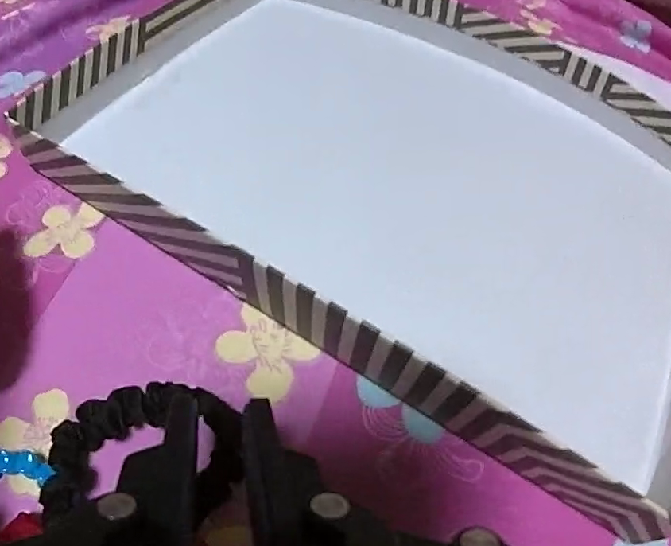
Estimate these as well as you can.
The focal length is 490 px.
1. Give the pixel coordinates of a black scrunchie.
(x=147, y=419)
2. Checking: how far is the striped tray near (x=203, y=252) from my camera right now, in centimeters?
16.4 centimeters
